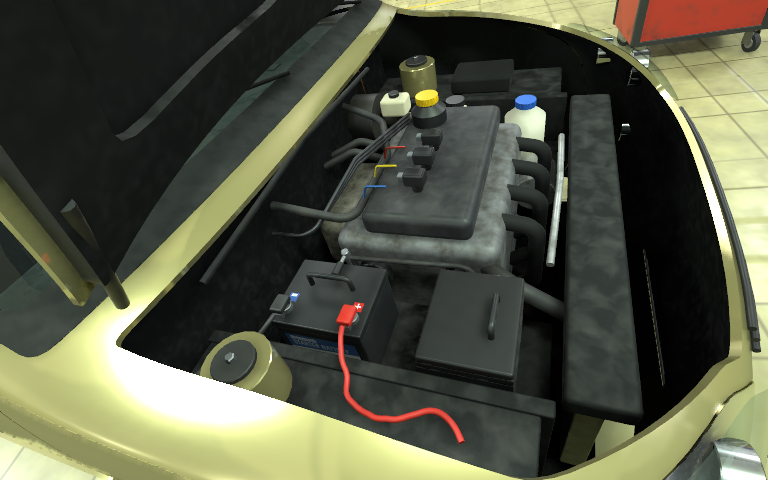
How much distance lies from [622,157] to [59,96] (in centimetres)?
158.7

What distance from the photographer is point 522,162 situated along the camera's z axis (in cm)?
105.6

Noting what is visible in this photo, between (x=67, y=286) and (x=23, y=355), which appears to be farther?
(x=23, y=355)

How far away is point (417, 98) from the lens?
110.1 cm

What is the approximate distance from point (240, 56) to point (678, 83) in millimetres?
2716

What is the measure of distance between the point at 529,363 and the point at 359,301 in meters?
0.38

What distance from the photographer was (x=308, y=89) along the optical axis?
894 mm

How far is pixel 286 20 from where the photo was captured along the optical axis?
0.72 m

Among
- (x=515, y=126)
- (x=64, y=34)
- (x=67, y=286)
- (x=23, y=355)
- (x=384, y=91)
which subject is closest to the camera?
(x=64, y=34)

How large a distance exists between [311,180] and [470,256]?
55.6 centimetres

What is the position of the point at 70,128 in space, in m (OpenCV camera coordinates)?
(-0.288, -0.102, 0.366)

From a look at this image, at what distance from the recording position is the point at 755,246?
149.5 centimetres

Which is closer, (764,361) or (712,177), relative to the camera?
(712,177)

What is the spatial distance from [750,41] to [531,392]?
2.92m

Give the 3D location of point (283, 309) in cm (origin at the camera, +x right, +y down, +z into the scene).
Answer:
(-20.7, 14.3, 82.0)

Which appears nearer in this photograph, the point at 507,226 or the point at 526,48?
the point at 507,226

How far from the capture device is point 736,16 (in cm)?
232.7

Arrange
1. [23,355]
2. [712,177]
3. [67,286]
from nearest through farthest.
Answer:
[67,286] → [23,355] → [712,177]

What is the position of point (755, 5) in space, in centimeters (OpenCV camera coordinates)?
(212.4, -134.1, 227.8)

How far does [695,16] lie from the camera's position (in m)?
2.36

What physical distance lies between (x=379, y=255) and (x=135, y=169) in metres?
0.59

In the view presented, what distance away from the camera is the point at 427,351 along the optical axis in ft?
2.31

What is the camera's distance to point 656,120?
3.953 ft
